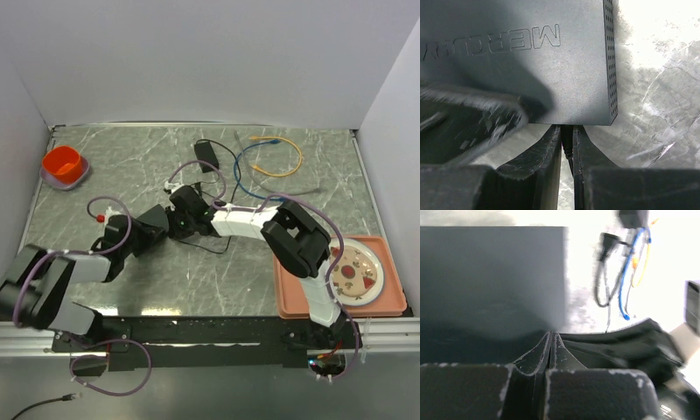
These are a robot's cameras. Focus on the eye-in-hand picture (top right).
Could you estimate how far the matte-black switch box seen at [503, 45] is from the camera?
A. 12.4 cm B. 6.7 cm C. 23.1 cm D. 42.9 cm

A

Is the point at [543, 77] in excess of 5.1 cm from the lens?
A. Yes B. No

A

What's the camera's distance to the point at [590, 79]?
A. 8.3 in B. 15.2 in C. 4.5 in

C

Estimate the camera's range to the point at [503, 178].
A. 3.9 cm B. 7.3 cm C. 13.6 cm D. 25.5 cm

A

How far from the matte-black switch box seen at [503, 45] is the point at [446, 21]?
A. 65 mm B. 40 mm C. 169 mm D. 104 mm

B

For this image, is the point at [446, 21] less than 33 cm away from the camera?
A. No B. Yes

B

